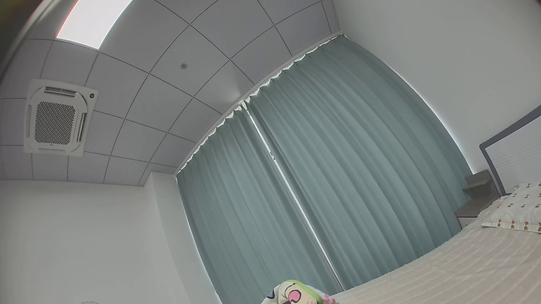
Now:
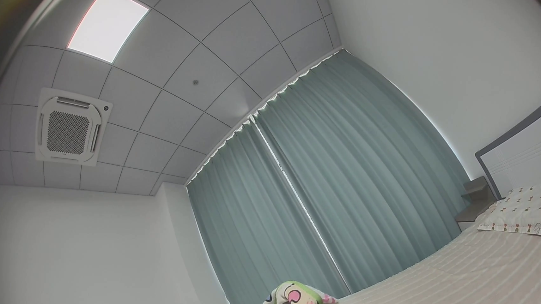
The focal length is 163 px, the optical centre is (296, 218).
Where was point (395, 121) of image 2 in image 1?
[395, 109]
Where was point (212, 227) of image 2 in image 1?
[201, 219]
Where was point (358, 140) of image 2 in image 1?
[355, 128]
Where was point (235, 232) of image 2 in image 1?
[224, 223]
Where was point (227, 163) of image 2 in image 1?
[217, 151]
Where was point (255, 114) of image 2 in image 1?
[247, 100]
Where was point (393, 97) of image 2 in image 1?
[393, 84]
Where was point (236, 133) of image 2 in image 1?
[226, 120]
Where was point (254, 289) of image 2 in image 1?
[244, 284]
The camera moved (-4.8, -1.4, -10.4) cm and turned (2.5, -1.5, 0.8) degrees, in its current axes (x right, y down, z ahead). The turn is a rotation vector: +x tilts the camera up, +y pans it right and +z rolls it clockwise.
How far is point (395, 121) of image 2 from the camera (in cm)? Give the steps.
In image 1: (395, 109)
Lens distortion: too large to triangulate
Depth: about 136.7 cm
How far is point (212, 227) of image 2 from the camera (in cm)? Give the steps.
In image 1: (201, 219)
Lens distortion: too large to triangulate
Depth: about 230.8 cm
